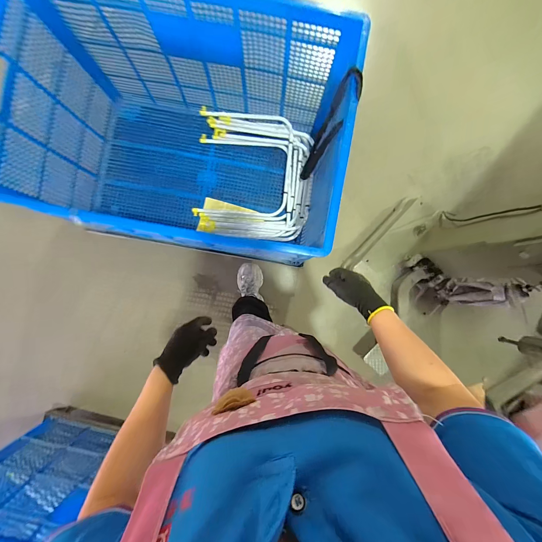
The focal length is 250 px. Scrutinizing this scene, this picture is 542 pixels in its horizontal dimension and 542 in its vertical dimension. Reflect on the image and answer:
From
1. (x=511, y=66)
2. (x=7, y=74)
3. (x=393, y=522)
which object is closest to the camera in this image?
(x=393, y=522)

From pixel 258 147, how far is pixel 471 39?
1525 mm

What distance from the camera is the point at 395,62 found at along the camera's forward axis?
6.049 ft

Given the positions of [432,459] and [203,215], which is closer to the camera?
[432,459]

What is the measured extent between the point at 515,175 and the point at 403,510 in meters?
1.815

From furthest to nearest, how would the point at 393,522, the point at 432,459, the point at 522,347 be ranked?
1. the point at 522,347
2. the point at 432,459
3. the point at 393,522

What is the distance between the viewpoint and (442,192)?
4.719ft

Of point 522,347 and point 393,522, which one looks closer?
point 393,522

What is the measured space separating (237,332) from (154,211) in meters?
0.785

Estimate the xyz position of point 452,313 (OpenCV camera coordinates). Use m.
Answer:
(1.042, 0.244, 1.476)

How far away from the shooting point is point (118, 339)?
1.395m

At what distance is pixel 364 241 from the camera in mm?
1400

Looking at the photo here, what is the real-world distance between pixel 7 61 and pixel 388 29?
6.926 ft

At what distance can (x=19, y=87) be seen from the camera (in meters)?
0.800

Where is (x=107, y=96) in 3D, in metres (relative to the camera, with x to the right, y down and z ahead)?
(-0.733, -0.780, 1.141)

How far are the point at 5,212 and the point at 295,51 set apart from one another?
5.427 feet

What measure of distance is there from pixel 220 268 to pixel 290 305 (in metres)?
0.433

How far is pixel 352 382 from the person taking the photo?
1.519ft

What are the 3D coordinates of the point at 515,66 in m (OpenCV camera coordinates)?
(1.466, -1.224, 1.563)

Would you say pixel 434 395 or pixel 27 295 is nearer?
pixel 434 395

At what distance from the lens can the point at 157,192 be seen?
1.261 metres

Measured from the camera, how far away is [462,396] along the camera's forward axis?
1.058 ft

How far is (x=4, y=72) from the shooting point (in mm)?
749
